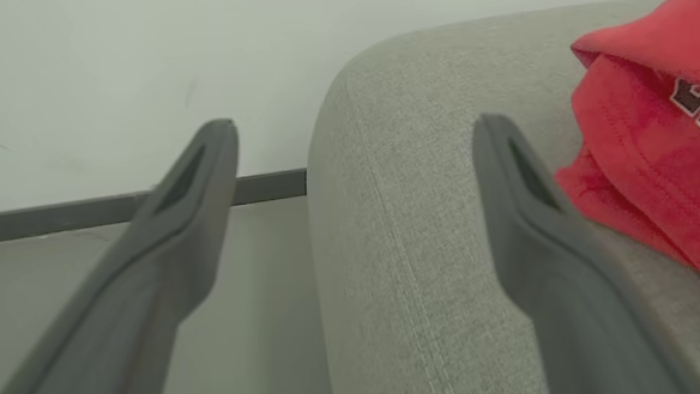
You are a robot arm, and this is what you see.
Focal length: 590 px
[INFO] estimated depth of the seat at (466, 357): 25.0 cm
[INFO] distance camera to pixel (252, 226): 83.9 cm
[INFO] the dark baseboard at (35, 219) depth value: 83.6 cm
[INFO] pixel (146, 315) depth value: 7.7 cm
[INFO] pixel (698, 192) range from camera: 21.9 cm
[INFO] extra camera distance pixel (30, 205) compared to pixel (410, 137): 46.3 cm
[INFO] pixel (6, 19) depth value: 66.8 cm
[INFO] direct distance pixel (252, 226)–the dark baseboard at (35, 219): 31.2 cm
